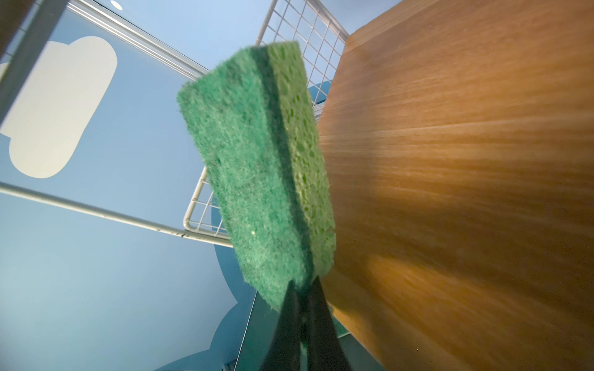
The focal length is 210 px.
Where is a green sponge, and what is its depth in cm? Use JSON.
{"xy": [246, 107], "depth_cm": 6.8}
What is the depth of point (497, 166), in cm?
7.1
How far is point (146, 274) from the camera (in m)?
0.534
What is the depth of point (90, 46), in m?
0.477
